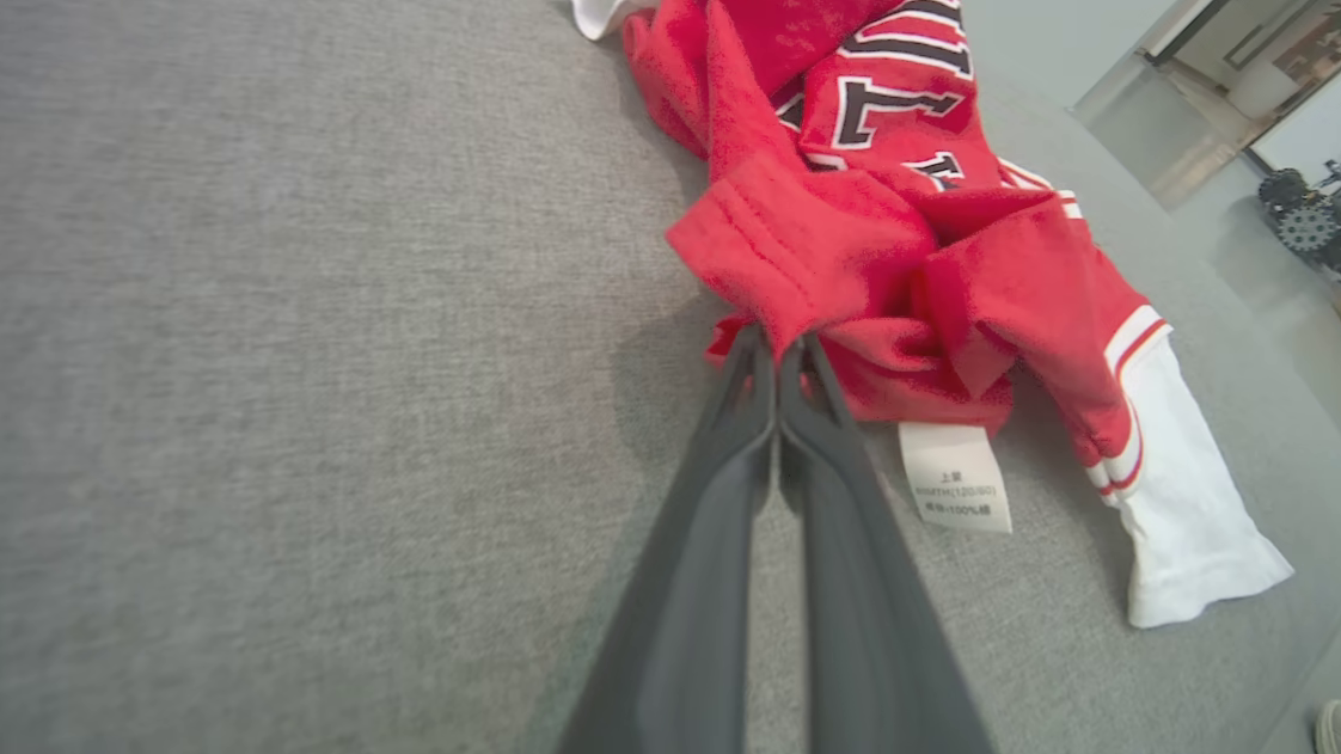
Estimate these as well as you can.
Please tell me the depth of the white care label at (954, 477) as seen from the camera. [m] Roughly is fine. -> 0.16 meters.
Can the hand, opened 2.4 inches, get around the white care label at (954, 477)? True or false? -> True.
